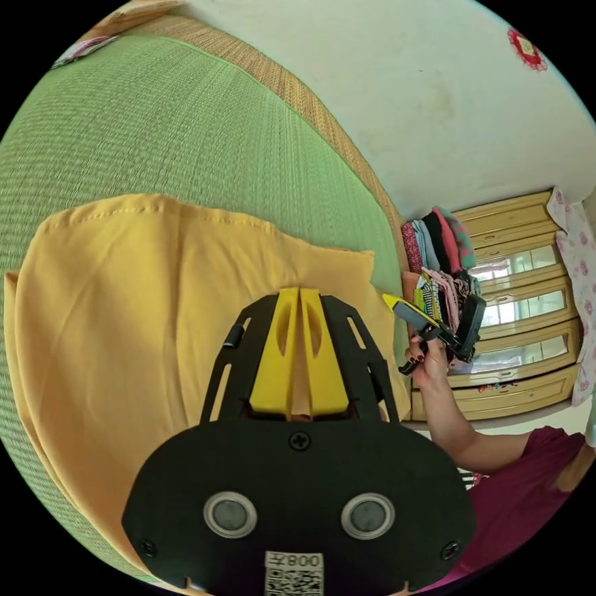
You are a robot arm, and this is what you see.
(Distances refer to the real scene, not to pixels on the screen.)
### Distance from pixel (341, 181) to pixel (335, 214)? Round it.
Approx. 21 cm

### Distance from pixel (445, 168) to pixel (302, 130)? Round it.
Approx. 147 cm

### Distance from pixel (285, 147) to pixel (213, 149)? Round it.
Approx. 22 cm

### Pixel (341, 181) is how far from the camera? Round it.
Approx. 59 cm

